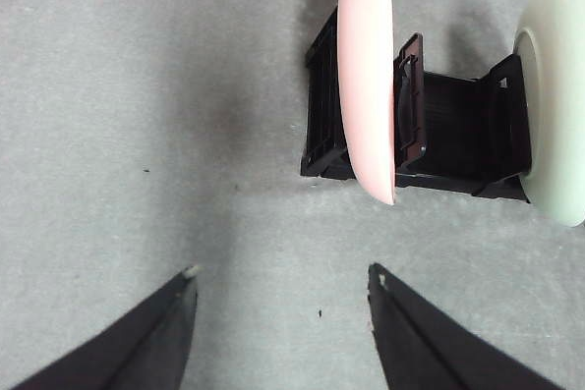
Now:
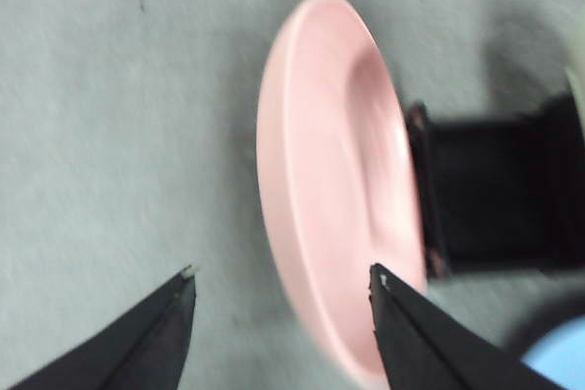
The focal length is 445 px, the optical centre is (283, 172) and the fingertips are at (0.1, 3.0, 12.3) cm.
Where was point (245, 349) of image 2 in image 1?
[240, 211]
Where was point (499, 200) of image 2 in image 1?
[450, 136]
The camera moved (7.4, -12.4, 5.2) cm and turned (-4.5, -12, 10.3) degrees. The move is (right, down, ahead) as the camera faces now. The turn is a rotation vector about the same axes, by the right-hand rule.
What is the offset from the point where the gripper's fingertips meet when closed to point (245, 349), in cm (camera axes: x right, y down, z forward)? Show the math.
Same point in image 1: (240, 211)
Lens distortion: small
Corrected for the turn = (240, 211) rotated by (4.5, 12, -10.3) degrees = (338, 175)
Shift in y = 175 - 349 = -174 px
Pixels from centre = 175 - 172 = 3 px
Depth = (focal length * move down - pixels from centre * move ahead) / shift = (445 * (-12.4) - 3 * 5.2) / (-174) = (-5518 - 15.6) / (-174) = -5533.6 / (-174) = 31.8 cm
Right of the camera = (x - centre x) * depth / focal length = (245 - 283) * 31.8 / 445 = -2.7 cm
Down from the camera = (y - centre y) * depth / focal length = (349 - 172) * 31.8 / 445 = 12.6 cm
From the fingertips = (right, down, depth) - fingertips = (-2.7, 12.6, 31.8) - (0.1, 3.0, 12.3) = (-2.8, 9.6, 19.5) cm
Between the fingers? no
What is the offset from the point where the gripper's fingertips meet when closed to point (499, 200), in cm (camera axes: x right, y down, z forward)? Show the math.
Same point in image 1: (450, 136)
Lens distortion: small
Corrected for the turn = (450, 136) rotated by (4.5, 12, -10.3) degrees = (556, 53)
Shift in y = 53 - 200 = -147 px
Pixels from centre = 53 - 172 = -119 px
Depth = (focal length * move down - pixels from centre * move ahead) / shift = (445 * (-12.4) - (-119) * 5.2) / (-147) = (-5518 - (-618.8)) / (-147) = -4899.2 / (-147) = 33.3 cm
Right of the camera = (x - centre x) * depth / focal length = (499 - 283) * 33.3 / 445 = 16.2 cm
Down from the camera = (y - centre y) * depth / focal length = (200 - 172) * 33.3 / 445 = 2.1 cm
From the fingertips = (right, down, depth) - fingertips = (16.2, 2.1, 33.3) - (0.1, 3.0, 12.3) = (16.1, -0.9, 21.0) cm
Between the fingers? no
